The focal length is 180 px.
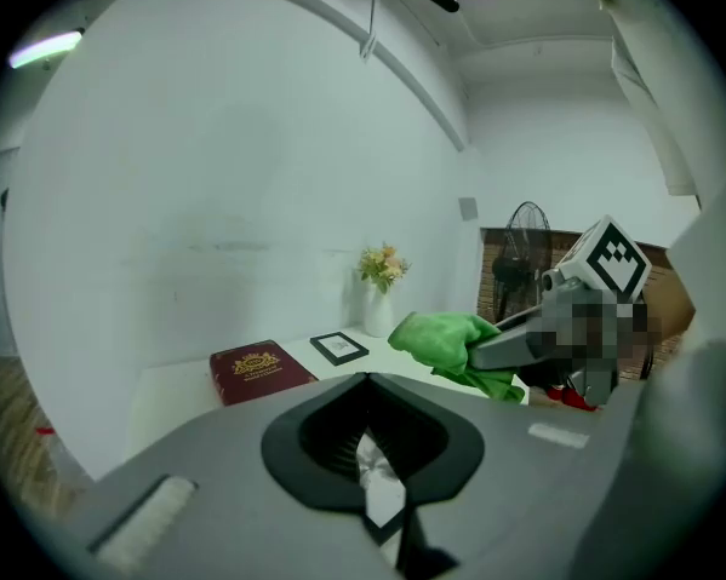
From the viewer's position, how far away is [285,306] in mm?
509

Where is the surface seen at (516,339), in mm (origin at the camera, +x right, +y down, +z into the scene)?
(127, 41, 122)

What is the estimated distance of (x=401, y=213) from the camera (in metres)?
0.83

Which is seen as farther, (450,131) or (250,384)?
(450,131)

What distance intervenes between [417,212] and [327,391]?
1018 millimetres

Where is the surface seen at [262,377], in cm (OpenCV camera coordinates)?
(-18.4, 16.0, 29.3)

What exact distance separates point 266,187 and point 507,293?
1.31 m

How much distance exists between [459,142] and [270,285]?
1.81 meters

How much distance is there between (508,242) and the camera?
1363 millimetres

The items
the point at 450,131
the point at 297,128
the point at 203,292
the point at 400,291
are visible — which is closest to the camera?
the point at 203,292

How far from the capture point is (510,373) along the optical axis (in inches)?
5.12

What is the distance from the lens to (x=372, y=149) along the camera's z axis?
0.64m

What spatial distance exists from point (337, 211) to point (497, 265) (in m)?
0.97

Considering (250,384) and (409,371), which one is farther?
(409,371)

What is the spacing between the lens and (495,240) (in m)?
1.53

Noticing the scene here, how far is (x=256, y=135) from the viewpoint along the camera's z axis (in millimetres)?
351

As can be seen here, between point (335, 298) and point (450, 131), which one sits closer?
point (335, 298)

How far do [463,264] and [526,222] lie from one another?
26.55 inches

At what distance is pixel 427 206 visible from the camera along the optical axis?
999 millimetres

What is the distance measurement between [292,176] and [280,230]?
16.4 cm

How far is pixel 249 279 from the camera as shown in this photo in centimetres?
42.6

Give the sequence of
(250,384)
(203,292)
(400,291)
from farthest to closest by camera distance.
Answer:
(400,291)
(203,292)
(250,384)

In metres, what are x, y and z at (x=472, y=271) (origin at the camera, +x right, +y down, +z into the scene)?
(1.049, -0.175, 1.603)
